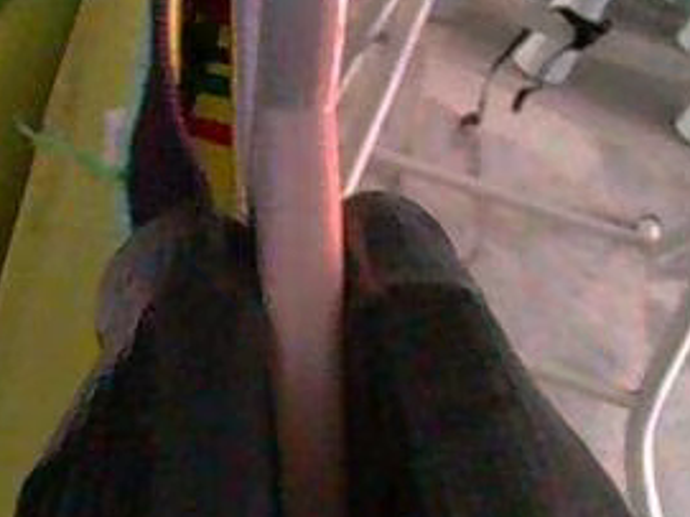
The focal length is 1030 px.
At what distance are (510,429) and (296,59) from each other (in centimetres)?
3.2

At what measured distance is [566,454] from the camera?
6.6 centimetres

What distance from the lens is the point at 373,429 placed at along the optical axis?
69mm

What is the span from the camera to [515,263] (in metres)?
1.236

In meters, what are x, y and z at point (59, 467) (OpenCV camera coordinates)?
(-0.018, 0.013, 0.062)

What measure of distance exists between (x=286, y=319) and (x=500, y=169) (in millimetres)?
1284

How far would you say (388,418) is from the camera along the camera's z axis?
67 mm

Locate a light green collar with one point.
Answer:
[57,82]

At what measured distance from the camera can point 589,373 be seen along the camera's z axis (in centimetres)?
116.5

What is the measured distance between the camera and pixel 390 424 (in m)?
0.067

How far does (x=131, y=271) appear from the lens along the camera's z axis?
7.8 cm

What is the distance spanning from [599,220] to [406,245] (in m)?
1.279

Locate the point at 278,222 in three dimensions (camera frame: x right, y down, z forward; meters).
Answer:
(-0.005, -0.003, 0.077)

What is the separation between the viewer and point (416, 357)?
0.069 metres
